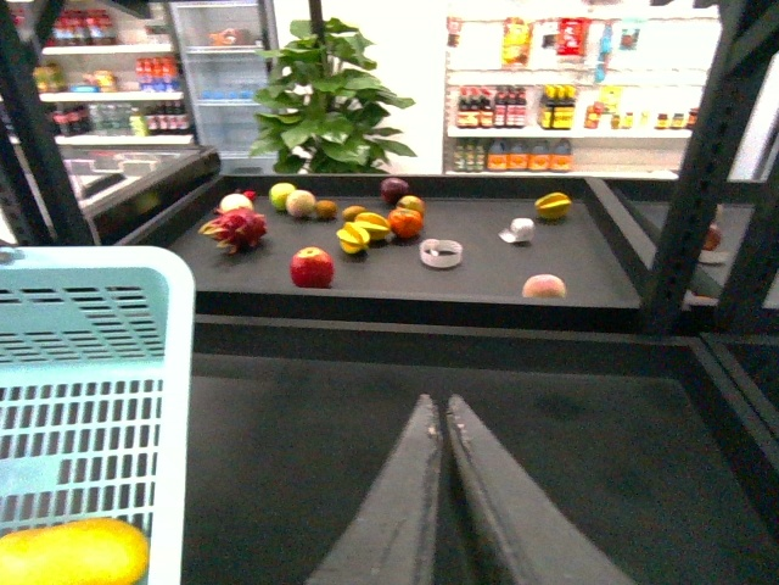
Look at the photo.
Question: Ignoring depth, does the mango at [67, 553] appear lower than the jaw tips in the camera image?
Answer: yes

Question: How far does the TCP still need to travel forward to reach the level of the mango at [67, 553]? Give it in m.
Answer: 0.156

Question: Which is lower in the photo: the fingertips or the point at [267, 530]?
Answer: the point at [267, 530]

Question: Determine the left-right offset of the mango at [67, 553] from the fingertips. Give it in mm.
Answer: left 270

